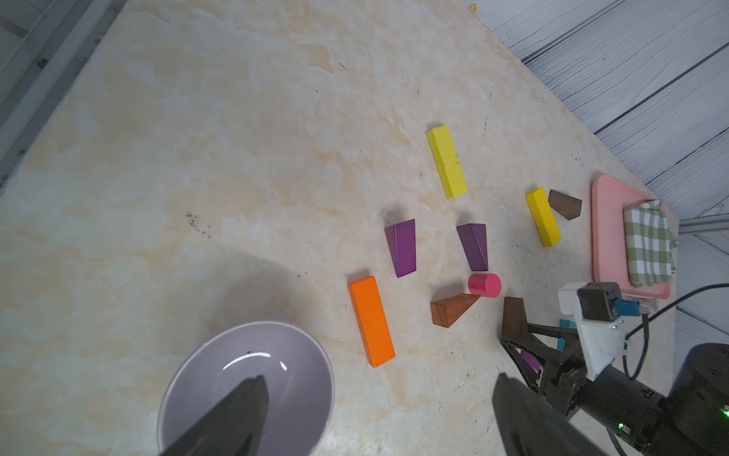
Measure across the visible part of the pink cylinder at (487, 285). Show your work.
Real size ≈ 4.1 cm
Endpoints: (469, 286), (501, 285)
Size in the image = √((501 - 469)² + (286 - 285)²) = 32 px
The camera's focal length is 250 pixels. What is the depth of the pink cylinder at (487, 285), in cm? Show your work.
Distance from the camera = focal length · real size / size in the image = 250 · 4.1 / 32 = 32.0 cm
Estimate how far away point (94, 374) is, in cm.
19.5
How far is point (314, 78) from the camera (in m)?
0.290
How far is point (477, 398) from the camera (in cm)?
34.4
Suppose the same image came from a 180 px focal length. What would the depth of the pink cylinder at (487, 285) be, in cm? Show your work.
Distance from the camera = focal length · real size / size in the image = 180 · 4.1 / 32 = 23.1 cm
